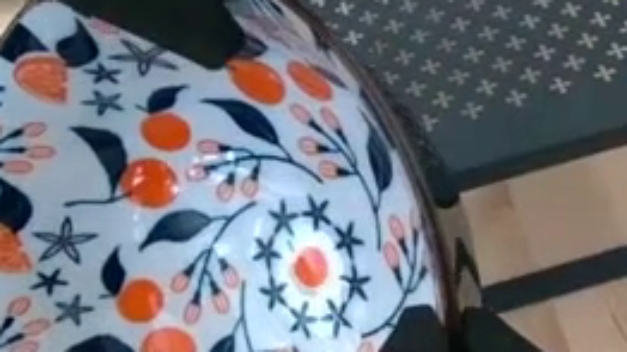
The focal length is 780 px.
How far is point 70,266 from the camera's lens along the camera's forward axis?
6.96 inches

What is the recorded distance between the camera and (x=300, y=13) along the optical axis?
13.1 cm

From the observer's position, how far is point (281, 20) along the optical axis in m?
0.14

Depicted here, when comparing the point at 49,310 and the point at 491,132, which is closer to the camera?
the point at 49,310

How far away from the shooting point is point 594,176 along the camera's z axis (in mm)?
395

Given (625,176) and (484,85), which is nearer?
(484,85)

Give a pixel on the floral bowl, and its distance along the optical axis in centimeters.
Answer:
[187,233], 17.4 centimeters

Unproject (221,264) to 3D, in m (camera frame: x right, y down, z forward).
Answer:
(-0.020, 0.020, 0.171)

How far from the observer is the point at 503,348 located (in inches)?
3.44

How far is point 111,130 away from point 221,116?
0.03m

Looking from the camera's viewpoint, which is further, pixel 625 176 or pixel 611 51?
pixel 625 176

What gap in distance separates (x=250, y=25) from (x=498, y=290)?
0.26m

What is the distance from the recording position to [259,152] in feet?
0.53

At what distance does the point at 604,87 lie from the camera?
0.26 metres

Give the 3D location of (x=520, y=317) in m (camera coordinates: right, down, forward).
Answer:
(0.100, 0.068, 0.362)

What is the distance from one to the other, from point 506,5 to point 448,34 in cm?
2.5

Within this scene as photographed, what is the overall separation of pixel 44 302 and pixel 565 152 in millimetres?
169

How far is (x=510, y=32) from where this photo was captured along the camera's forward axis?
28.2 centimetres
